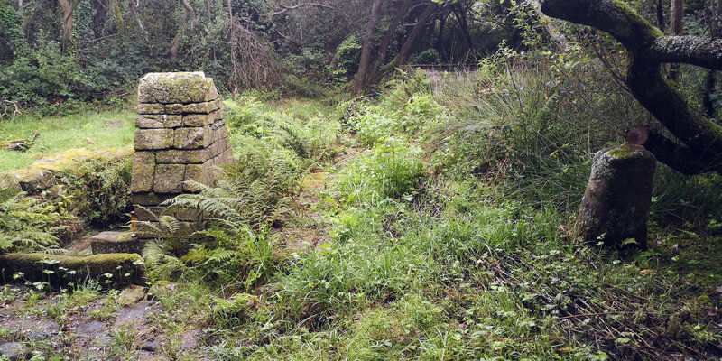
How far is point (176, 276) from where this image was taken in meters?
4.25

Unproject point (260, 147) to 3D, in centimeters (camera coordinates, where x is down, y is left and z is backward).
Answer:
(-45, 137, -604)

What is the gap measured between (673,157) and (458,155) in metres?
2.09

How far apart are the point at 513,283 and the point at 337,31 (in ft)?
42.5

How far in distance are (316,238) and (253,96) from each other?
8.34m

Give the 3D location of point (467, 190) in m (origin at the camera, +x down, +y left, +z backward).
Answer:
(0.10, -1.08, -4.48)

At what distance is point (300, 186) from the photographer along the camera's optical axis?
18.4 feet

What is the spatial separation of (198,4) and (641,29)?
1276 centimetres

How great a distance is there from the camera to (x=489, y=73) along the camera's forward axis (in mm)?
7172

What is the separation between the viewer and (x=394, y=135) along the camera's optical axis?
638 cm

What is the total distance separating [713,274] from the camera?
3051 mm

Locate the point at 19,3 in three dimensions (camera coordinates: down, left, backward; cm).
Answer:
(-485, 934, -1217)

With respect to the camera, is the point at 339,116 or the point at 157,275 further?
the point at 339,116

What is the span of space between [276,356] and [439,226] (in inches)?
69.2

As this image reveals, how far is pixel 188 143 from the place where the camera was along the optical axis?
466cm

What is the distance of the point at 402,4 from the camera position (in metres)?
13.1

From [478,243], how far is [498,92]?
255 centimetres

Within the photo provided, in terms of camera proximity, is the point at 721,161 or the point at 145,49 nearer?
the point at 721,161

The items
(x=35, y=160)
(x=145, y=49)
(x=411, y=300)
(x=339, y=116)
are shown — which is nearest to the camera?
(x=411, y=300)

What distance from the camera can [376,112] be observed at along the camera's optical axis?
848 cm

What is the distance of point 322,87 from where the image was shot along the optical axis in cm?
1334

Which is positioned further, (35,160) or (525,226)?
(35,160)

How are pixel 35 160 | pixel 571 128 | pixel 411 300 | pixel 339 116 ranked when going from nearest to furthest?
pixel 411 300, pixel 571 128, pixel 35 160, pixel 339 116
